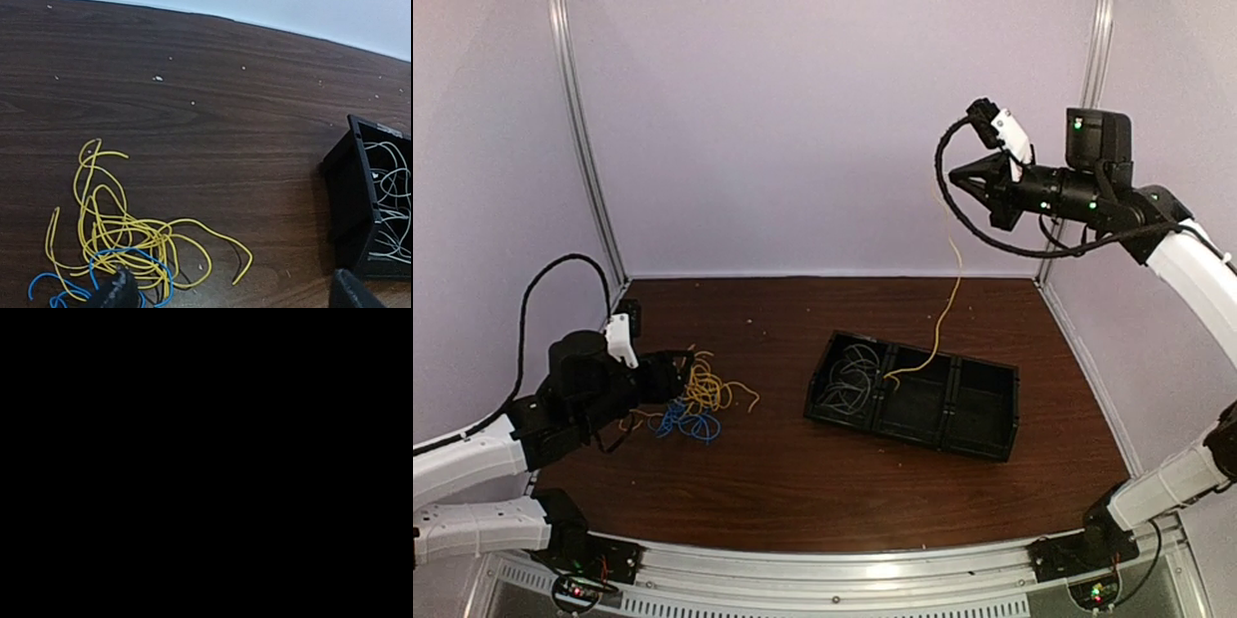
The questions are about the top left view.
Query: How far must the arm move sideways so the gripper is aligned with the black tray at [346, 206]? No need to be exact.
Result: Probably 0.12 m right.
Query: How far ahead along the tool axis is the black tray at [346, 206] from the TCP? No need to be exact.
Result: Roughly 0.20 m.
